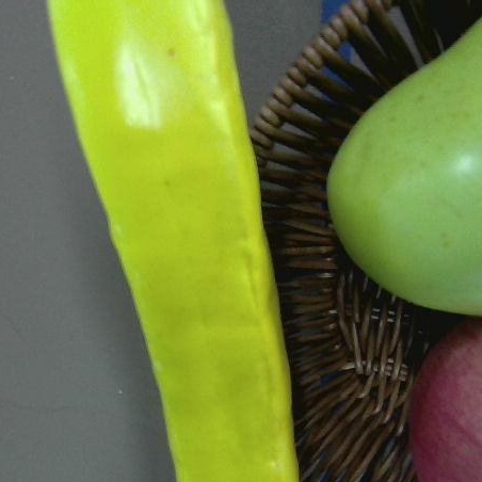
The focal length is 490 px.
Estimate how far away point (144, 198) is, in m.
0.11
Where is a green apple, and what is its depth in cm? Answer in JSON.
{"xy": [436, 176], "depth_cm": 10.7}
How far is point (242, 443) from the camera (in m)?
0.13
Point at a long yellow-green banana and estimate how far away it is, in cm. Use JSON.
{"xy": [147, 66], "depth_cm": 10.0}
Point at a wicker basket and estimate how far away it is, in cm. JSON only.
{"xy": [357, 340], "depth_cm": 19.5}
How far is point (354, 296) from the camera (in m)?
0.19
